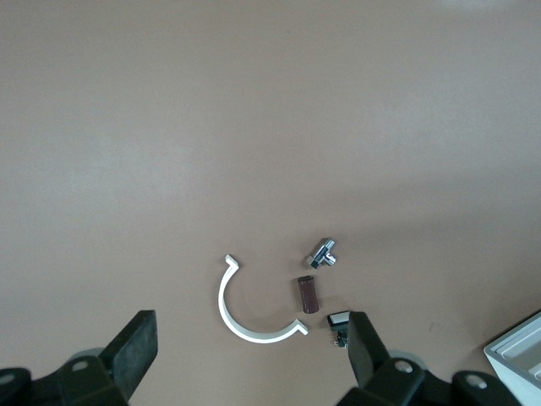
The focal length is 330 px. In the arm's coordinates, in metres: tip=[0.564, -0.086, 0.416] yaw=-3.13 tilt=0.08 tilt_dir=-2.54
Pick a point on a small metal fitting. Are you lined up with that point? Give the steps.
Small metal fitting: pixel (324, 254)
Going straight down, the gripper lands at: (253, 231)
Error right in the picture: about 0.124 m
Error up in the picture: about -0.041 m
Picture right, in the arm's axes = (cos(yaw), sin(yaw)) = (cos(-3.13), sin(-3.13)) = (-1.000, -0.012)
Picture up, in the arm's axes = (-sin(yaw), cos(yaw)) = (0.012, -1.000)
Move = error right * picture right + error up * picture up = 0.124 * (-1.000, -0.012) + (-0.041) * (0.012, -1.000) = (-0.124, 0.040) m
New position = tip + move = (0.564, -0.086) + (-0.124, 0.040) = (0.440, -0.046) m
Distance to move = sqrt((-0.124)^2 + 0.040^2) = 0.130 m
Lined up (within 0.02 m)? 0.130 >= 0.02, so no
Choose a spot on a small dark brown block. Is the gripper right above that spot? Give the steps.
Small dark brown block: pixel (308, 294)
Going straight down, the gripper lands at: (253, 231)
Error right in the picture: about 0.095 m
Error up in the picture: about -0.112 m
Picture right, in the arm's axes = (cos(yaw), sin(yaw)) = (cos(-3.13), sin(-3.13)) = (-1.000, -0.012)
Picture up, in the arm's axes = (-sin(yaw), cos(yaw)) = (0.012, -1.000)
Move = error right * picture right + error up * picture up = 0.095 * (-1.000, -0.012) + (-0.112) * (0.012, -1.000) = (-0.096, 0.111) m
New position = tip + move = (0.564, -0.086) + (-0.096, 0.111) = (0.468, 0.025) m
Distance to move = sqrt((-0.096)^2 + 0.111^2) = 0.147 m
Lined up (within 0.02 m)? 0.147 >= 0.02, so no
